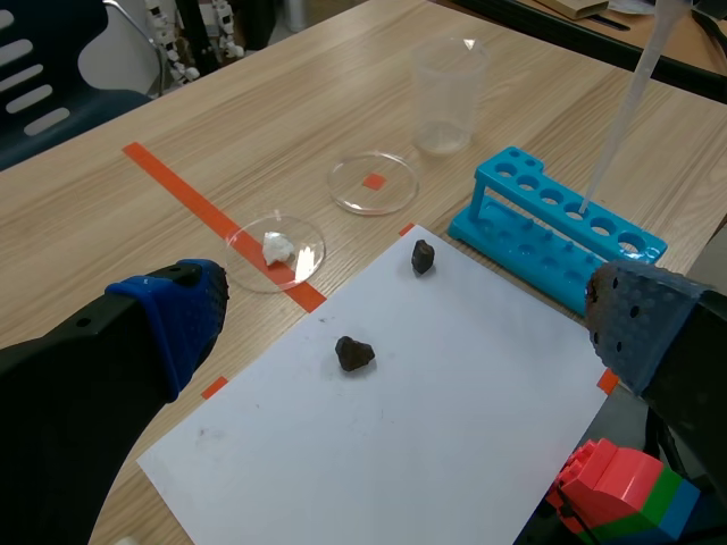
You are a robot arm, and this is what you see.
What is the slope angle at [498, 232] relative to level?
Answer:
1°.
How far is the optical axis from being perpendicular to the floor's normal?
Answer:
52°.
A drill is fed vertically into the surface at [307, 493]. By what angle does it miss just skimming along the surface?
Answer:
90°.
